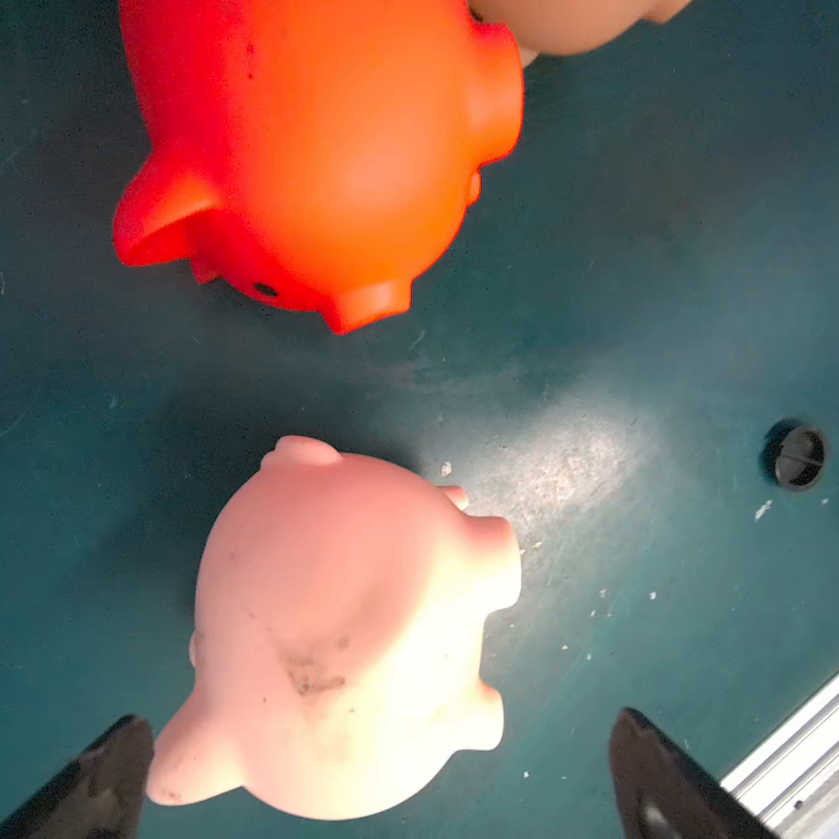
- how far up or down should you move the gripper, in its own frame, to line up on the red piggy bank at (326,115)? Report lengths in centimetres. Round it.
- The gripper should go 10 cm up.
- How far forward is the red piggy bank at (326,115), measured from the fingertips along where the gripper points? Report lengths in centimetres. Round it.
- It's 6 cm.
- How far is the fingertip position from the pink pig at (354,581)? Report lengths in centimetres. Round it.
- About 4 cm from the pink pig at (354,581).
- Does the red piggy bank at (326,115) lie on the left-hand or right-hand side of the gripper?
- The red piggy bank at (326,115)? left.
